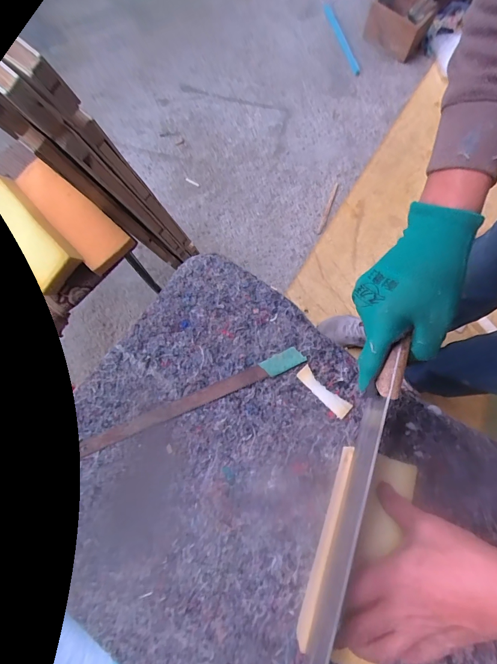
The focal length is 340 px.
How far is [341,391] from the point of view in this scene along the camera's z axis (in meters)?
0.446

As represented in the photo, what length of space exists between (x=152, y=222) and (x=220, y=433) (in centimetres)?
63.5

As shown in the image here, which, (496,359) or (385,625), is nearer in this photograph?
(385,625)

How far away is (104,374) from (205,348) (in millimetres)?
140

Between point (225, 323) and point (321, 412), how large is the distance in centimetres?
17.6

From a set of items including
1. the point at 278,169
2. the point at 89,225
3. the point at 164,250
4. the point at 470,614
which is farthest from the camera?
the point at 278,169

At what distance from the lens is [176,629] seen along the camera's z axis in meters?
0.384

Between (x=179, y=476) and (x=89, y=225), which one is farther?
(x=89, y=225)

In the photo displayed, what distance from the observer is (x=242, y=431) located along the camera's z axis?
1.436ft

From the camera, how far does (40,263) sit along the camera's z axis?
66.4cm

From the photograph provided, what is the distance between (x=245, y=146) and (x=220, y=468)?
1346 millimetres

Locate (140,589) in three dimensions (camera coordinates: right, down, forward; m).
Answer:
(-0.124, 0.297, 0.392)

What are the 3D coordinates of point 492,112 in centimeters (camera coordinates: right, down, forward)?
(18.4, -16.6, 25.7)

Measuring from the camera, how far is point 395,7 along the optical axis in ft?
4.255

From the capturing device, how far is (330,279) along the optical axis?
1279 millimetres

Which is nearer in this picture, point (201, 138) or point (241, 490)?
point (241, 490)

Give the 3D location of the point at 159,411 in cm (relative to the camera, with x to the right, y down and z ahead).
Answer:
(-11.6, 10.4, 44.3)

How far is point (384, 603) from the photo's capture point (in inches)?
12.24

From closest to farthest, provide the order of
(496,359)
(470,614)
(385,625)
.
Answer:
1. (470,614)
2. (385,625)
3. (496,359)

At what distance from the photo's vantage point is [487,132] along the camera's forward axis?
264 millimetres

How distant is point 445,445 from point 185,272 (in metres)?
0.416

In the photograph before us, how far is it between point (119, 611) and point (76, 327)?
926mm

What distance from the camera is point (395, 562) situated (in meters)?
0.316
